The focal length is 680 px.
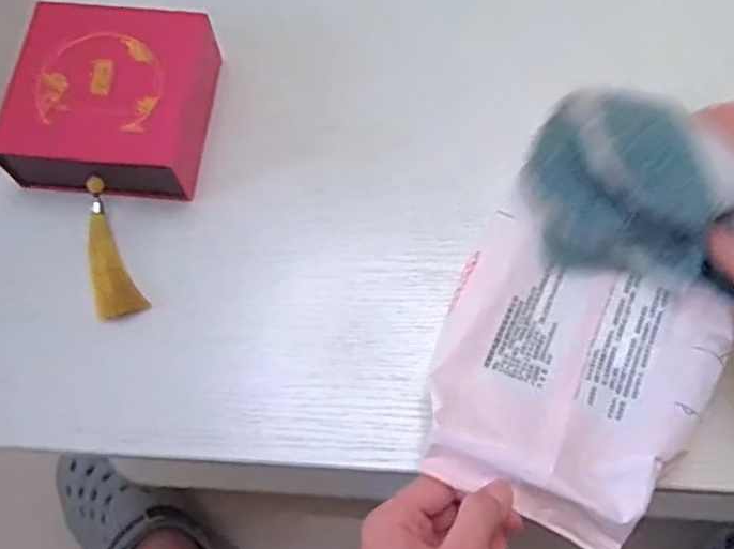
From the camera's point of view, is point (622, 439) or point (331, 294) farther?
point (331, 294)

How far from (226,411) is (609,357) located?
0.723 feet

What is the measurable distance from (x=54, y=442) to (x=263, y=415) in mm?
122

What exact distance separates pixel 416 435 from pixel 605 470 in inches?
4.15

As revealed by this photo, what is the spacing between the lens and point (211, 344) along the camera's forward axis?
421 mm

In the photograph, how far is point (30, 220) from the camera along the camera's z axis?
43.8cm

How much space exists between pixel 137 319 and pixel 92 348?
0.031 meters

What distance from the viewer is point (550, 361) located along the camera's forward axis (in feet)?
1.194

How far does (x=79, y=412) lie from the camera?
1.313 feet

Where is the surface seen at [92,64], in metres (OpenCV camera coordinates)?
(-0.172, -0.131, 0.429)

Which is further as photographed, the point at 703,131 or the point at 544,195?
the point at 544,195

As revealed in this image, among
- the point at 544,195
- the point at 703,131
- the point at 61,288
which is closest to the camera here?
the point at 703,131

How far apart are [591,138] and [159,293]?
270 millimetres

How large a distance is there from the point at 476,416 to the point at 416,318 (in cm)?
8.7

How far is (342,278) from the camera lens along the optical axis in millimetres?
429

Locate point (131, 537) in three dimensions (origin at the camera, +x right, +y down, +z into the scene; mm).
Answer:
(-218, 244, 631)

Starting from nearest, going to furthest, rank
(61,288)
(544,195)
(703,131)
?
(703,131)
(544,195)
(61,288)

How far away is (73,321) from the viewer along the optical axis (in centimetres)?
41.8

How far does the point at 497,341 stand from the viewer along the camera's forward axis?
1.208 feet

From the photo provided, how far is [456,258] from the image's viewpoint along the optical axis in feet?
1.400

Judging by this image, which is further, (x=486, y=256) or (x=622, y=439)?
(x=486, y=256)

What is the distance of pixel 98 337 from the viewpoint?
1.362 feet

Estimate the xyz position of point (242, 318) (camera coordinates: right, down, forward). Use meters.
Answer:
(-0.078, 0.028, 0.426)
